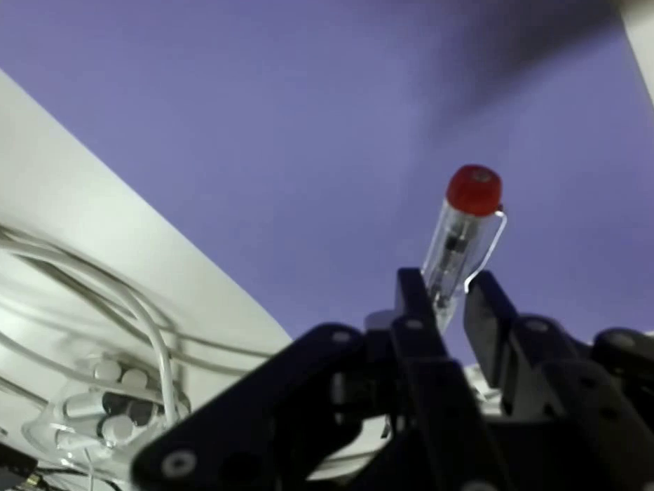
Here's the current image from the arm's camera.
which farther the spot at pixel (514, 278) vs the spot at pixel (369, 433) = the spot at pixel (369, 433)
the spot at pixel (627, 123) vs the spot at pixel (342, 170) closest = the spot at pixel (627, 123)
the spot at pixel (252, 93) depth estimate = 24.9 centimetres
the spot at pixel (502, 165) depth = 24.4 centimetres
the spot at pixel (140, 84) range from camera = 26.1 centimetres
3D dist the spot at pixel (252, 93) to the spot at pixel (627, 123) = 16.9 centimetres
